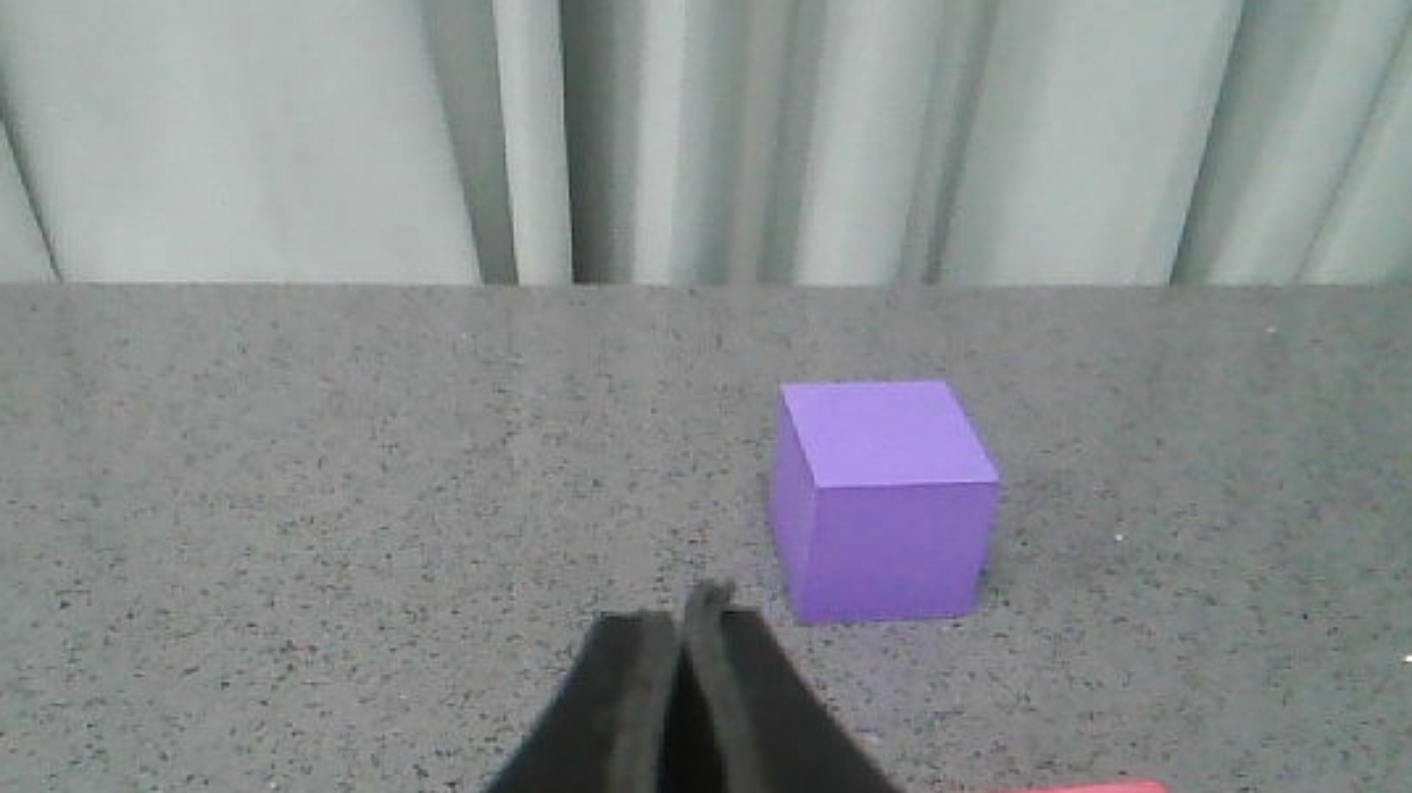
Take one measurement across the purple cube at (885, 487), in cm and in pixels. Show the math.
Actual size ≈ 8.2 cm
Edges: (885, 383), (885, 617)
Size in the image = 617 − 383 = 234 px
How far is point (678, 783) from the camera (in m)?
0.107
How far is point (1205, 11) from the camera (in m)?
0.586
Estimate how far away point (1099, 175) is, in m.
0.633
